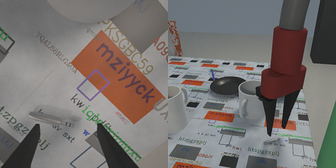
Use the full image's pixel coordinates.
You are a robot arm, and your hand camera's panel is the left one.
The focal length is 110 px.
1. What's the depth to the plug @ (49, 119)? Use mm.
98 mm.
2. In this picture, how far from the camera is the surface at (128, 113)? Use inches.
4.5 in.
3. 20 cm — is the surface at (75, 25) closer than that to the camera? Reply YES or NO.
YES.
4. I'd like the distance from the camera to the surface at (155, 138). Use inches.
4.9 in.
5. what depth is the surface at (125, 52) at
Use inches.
4.0 in.
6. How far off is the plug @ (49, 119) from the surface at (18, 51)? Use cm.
6.6 cm.
